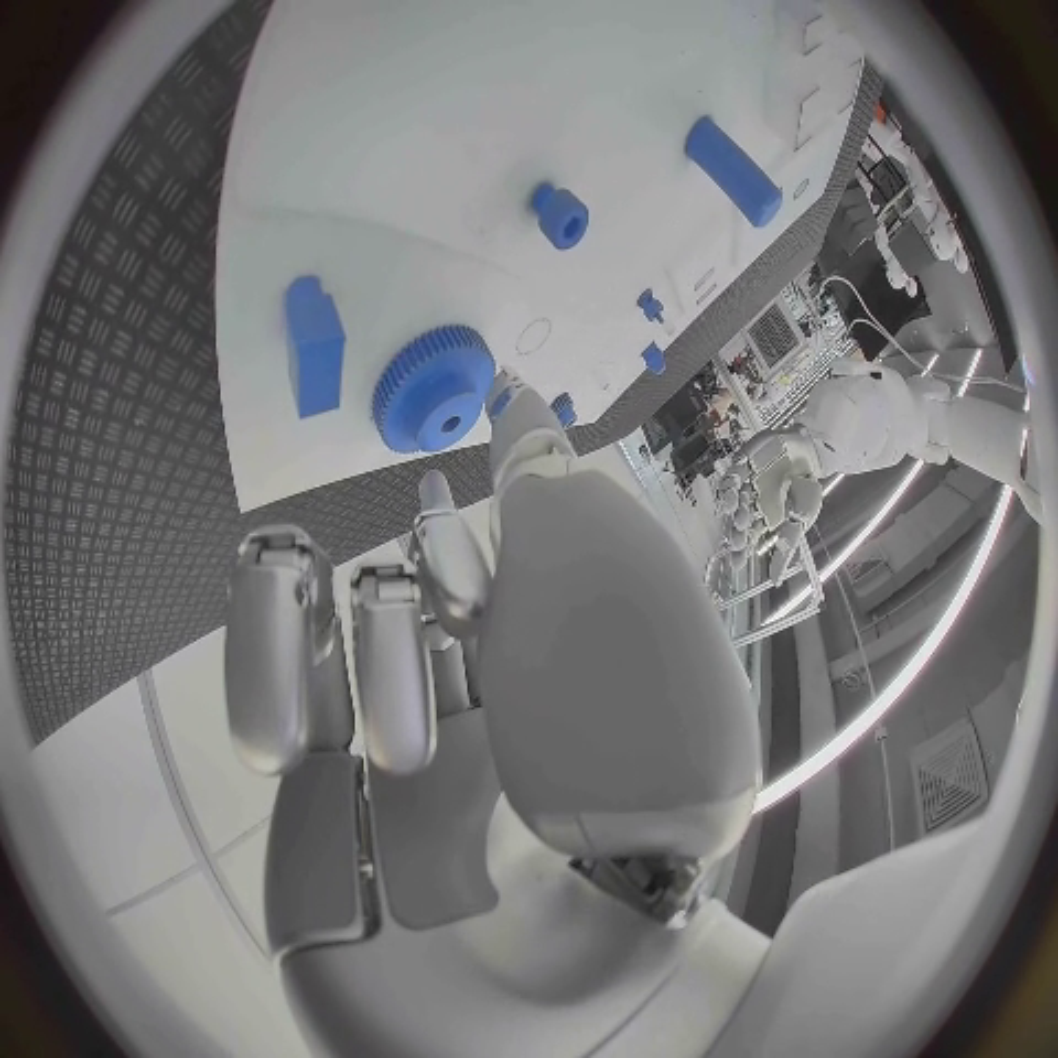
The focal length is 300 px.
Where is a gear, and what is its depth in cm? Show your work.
Pixel: (433, 386)
Edge pixels: (383, 443), (484, 341)
Size in pixels = sqrt((484 - 383)^2 + (443 - 341)^2) = 144 px
Actual size: about 5.7 cm
Distance = focal length * actual size / size in pixels = 300 * 5.7 / 144 = 11.9 cm
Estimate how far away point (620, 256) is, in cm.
13.1
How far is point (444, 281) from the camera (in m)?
0.088
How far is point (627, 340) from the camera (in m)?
0.233
